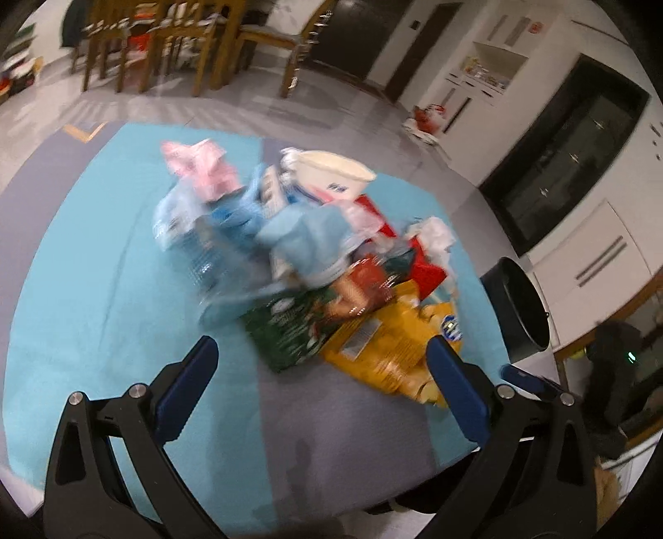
Of the surface at (347, 451) and the surface at (165, 90), which sits deeper in the scene? Answer: The surface at (165, 90).
From the viewpoint of this shot, is the surface at (440, 192) under 90 centimeters away? Answer: No.
From the camera's point of view, is the surface at (184, 98) or the surface at (381, 338) farther away? Answer: The surface at (184, 98).
From the camera, how far is the surface at (448, 125)? Answer: 205.3 centimeters.
